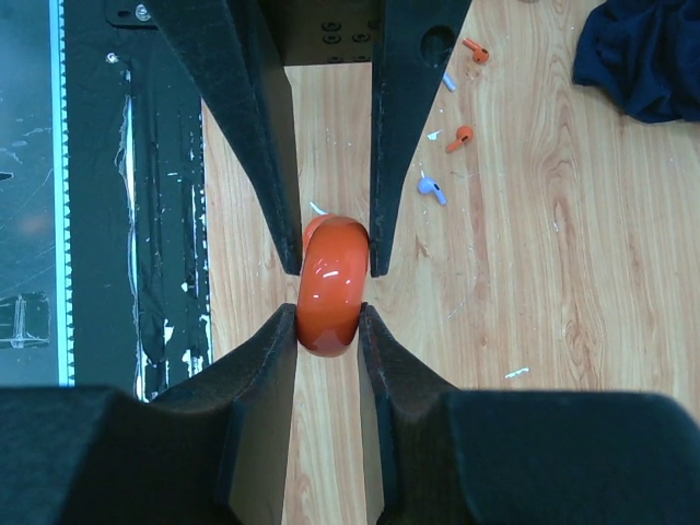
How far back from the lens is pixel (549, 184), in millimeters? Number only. 445
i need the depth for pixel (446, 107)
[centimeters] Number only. 43.5
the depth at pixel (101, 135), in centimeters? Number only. 38.2
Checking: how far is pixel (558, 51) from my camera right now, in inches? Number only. 18.0
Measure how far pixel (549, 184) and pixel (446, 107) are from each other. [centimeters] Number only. 13.5
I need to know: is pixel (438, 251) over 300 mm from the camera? yes
